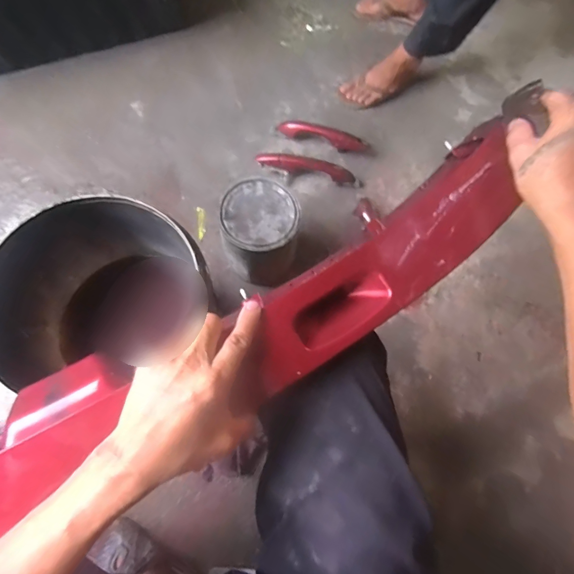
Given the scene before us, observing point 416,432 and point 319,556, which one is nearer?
point 319,556

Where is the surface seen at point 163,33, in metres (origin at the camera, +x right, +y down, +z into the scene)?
(-0.381, -0.779, 1.149)

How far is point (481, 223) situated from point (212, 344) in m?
0.309

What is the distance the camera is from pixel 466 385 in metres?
0.791

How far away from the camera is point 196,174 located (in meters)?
0.979

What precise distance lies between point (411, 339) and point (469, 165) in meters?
0.495

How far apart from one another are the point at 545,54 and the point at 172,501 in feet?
5.380

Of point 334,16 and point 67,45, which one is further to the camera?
point 334,16

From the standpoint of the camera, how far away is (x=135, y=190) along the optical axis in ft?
3.106

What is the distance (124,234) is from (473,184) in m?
0.557

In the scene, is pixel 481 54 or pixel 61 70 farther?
pixel 481 54

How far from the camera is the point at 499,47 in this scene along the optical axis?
3.997 feet

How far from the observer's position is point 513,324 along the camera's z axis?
854 millimetres

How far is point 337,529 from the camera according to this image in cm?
37.9

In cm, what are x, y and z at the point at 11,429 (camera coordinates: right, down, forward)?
(-29.1, 15.1, 39.5)

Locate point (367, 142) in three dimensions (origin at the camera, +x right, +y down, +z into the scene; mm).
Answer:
(220, -395, 1024)

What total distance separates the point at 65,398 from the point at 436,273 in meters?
0.418

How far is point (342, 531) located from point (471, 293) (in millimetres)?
675

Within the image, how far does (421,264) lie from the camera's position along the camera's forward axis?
0.382 meters

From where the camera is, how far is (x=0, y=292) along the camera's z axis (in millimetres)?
507

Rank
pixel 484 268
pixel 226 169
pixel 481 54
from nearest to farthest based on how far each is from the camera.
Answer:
pixel 484 268 < pixel 226 169 < pixel 481 54

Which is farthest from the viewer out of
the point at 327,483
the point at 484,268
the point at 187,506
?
the point at 484,268

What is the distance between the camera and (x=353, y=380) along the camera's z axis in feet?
1.283
